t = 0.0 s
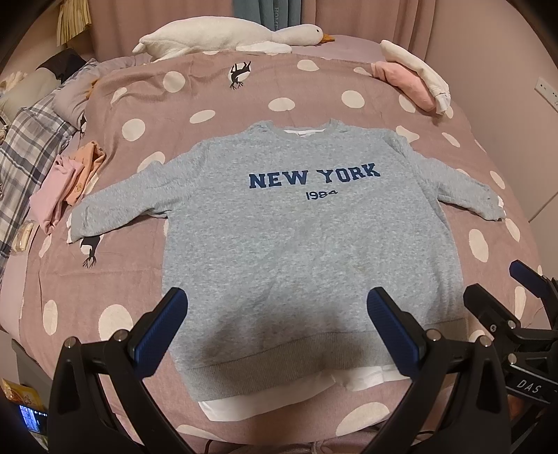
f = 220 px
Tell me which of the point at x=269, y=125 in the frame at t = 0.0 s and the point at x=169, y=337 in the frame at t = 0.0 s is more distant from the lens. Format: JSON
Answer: {"answer": "point at x=269, y=125 in the frame at t = 0.0 s"}
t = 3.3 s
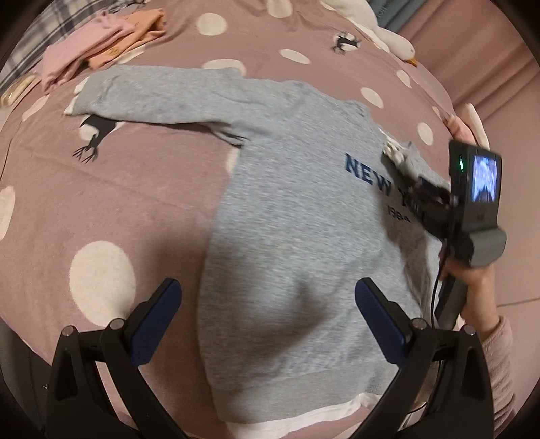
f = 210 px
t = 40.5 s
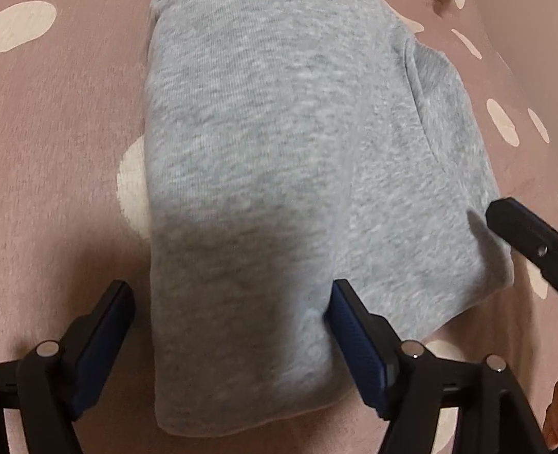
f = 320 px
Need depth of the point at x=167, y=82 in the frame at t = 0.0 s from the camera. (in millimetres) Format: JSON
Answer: {"answer_mm": 436}
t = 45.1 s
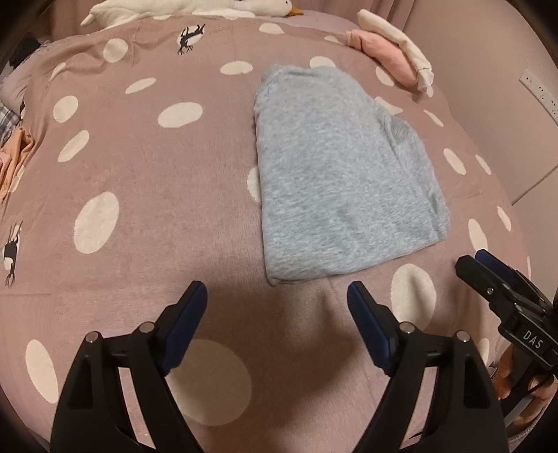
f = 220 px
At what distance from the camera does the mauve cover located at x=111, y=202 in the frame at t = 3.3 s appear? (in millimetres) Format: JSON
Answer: {"answer_mm": 144}
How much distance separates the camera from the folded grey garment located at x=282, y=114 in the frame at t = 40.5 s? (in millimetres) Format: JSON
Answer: {"answer_mm": 103}
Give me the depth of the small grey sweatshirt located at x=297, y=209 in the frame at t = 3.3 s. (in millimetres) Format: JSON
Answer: {"answer_mm": 194}
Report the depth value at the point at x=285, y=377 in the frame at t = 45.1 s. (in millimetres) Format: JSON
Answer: {"answer_mm": 127}
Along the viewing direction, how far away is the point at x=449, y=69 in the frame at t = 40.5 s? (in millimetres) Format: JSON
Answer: {"answer_mm": 184}
